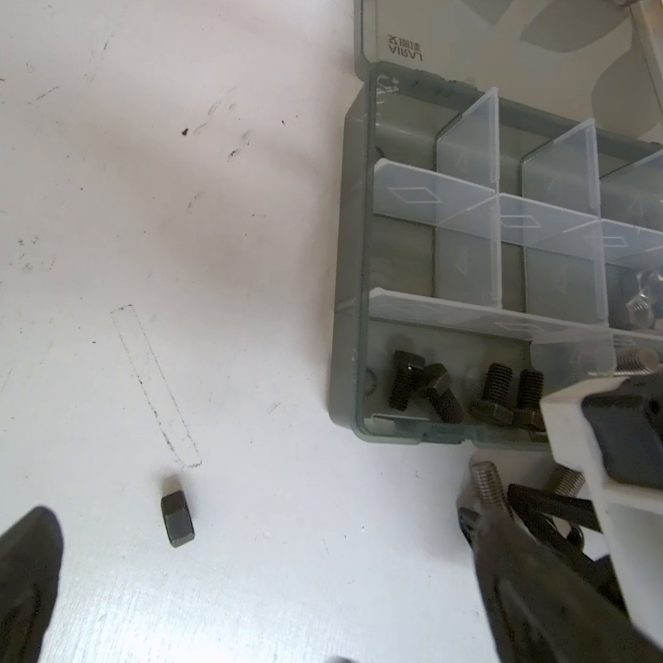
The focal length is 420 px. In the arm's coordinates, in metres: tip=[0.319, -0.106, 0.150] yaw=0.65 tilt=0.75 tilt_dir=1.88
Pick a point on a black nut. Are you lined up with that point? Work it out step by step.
Black nut: at (179, 517)
Where the gripper would land if lowered straight down: (192, 458)
Gap right in the image ≈ -0.008 m
Gap up in the image ≈ -0.023 m
Image right, in the arm's axes = (cos(yaw), sin(yaw)) = (cos(0.65), sin(0.65)) = (0.796, 0.605)
Image up, in the arm's axes = (-sin(yaw), cos(yaw)) = (-0.605, 0.796)
Move = gap right × image right + gap up × image up = -0.008 × (0.796, 0.605) + (-0.023) × (-0.605, 0.796) = (0.008, -0.023) m
New position = tip + move = (0.319, -0.106) + (0.008, -0.023) = (0.327, -0.129) m
Length of the move = √(0.008² + (-0.023)²) = 0.024 m
Lined up (within 0.02 m)? 0.024 ≥ 0.02, so no
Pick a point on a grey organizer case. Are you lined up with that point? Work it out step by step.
Grey organizer case: at (343, 312)
Where the gripper would land if lowered straight down: (192, 458)
Gap right in the image ≈ 0.080 m
Gap up in the image ≈ 0.074 m
Image right, in the arm's axes = (cos(yaw), sin(yaw)) = (cos(0.65), sin(0.65)) = (0.796, 0.605)
Image up, in the arm's axes = (-sin(yaw), cos(yaw)) = (-0.605, 0.796)
Move = gap right × image right + gap up × image up = 0.080 × (0.796, 0.605) + 0.074 × (-0.605, 0.796) = (0.019, 0.107) m
New position = tip + move = (0.319, -0.106) + (0.019, 0.107) = (0.338, 0.001) m
Length of the move = √(0.019² + 0.107²) = 0.109 m
Lined up (within 0.02 m)? 0.109 ≥ 0.02, so no
